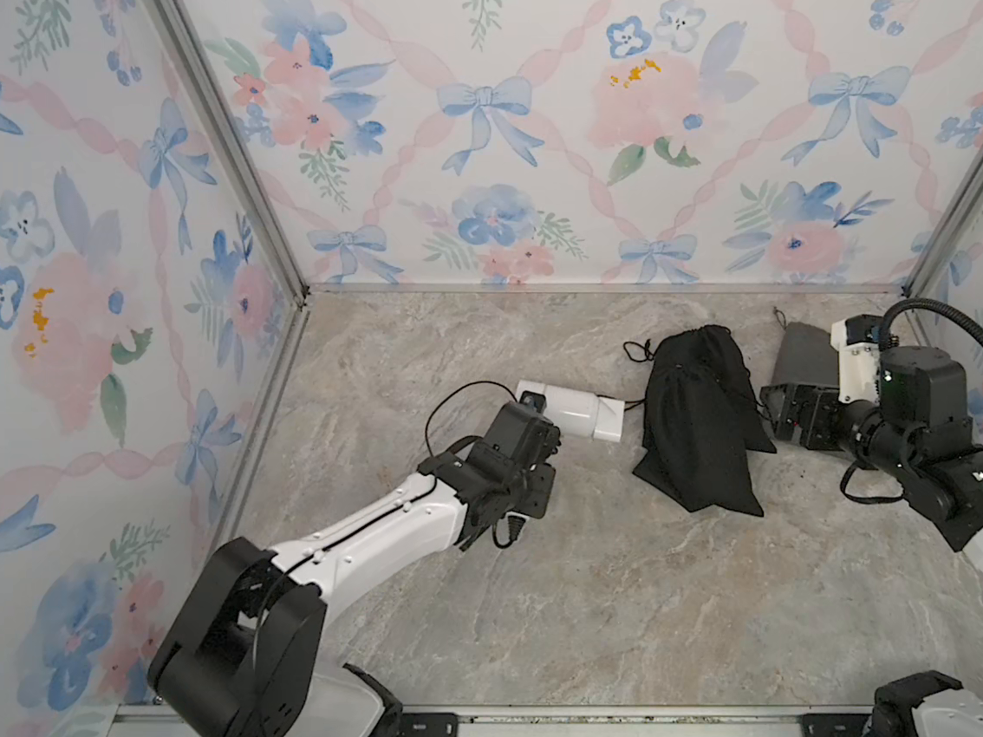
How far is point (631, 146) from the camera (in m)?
1.04
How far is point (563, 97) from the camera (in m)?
0.97
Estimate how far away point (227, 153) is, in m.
1.00
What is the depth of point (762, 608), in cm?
86.3
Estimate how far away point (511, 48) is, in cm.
91.6
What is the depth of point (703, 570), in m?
0.90
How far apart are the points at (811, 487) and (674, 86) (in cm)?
63.2
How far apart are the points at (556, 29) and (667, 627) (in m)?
0.83
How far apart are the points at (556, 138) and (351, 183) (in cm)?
35.2
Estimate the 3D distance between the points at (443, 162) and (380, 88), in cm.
14.7
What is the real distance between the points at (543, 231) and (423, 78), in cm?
33.4
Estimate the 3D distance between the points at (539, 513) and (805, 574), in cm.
39.0
